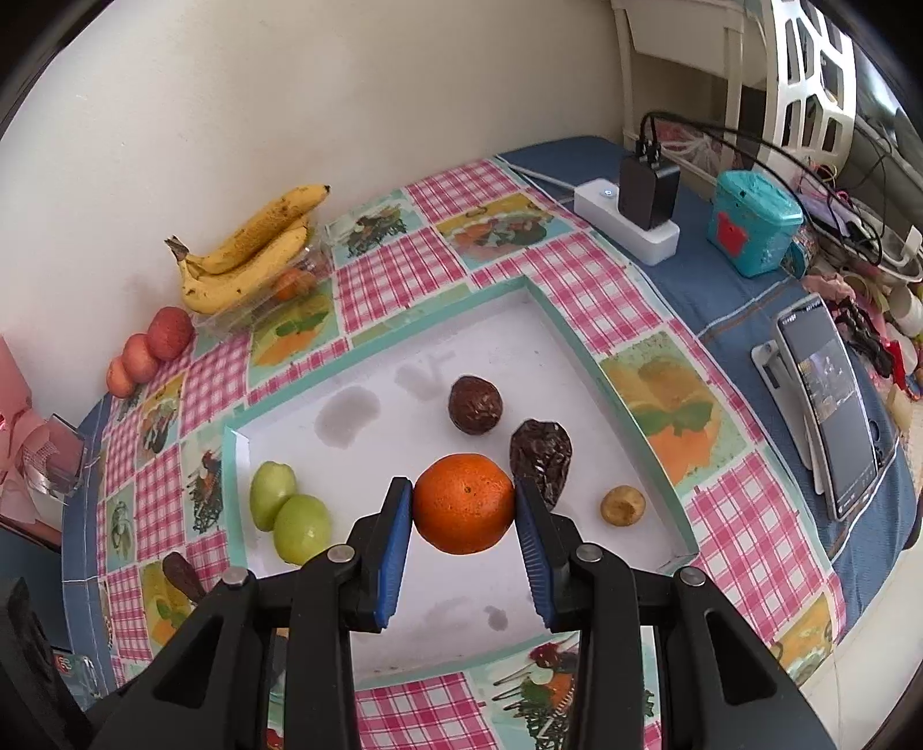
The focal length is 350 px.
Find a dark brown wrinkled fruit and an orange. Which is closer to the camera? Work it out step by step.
Dark brown wrinkled fruit: pixel (476, 404), depth ≈ 21.2 cm
Orange: pixel (462, 498), depth ≈ 10.4 cm
Depths: 10.4 < 21.2
Answer: orange
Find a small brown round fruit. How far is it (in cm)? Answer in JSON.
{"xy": [623, 506], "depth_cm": 17.3}
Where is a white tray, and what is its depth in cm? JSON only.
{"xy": [460, 607], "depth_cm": 18.5}
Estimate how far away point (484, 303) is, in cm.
26.4
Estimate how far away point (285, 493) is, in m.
0.22
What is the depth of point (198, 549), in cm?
24.4
